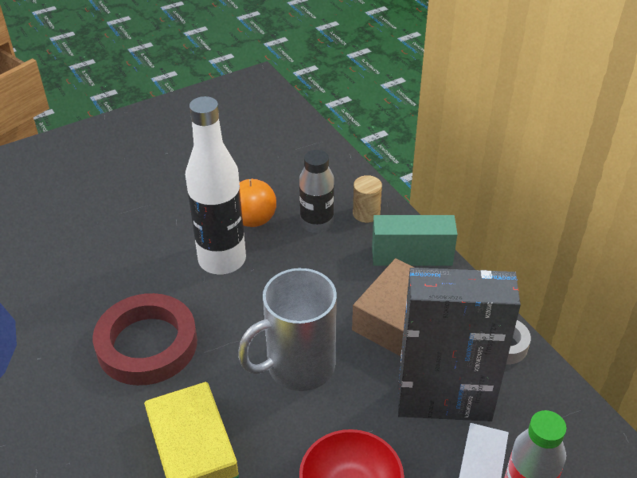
Which is the far one, the mug at x=296, y=342 or the bottle at x=316, y=193?
[a] the mug
[b] the bottle

b

For my lab report, what is the width of the roll of tape at x=154, y=364?
[a] 7cm
[b] 11cm

b

Could you tell me the width of the bottle at x=316, y=193?
[a] 3cm
[b] 4cm

b

Tell me how wide the cylinder at x=366, y=198 is.
[a] 5cm
[b] 8cm
[c] 3cm
[d] 12cm

c

bigger one? the mug at x=296, y=342 vs the cylinder at x=366, y=198
[a] the cylinder
[b] the mug

b

